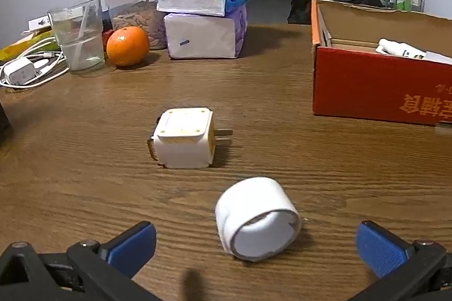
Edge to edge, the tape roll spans 0.043 metres.
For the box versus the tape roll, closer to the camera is the tape roll.
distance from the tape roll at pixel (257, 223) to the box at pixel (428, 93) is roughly 0.209 metres
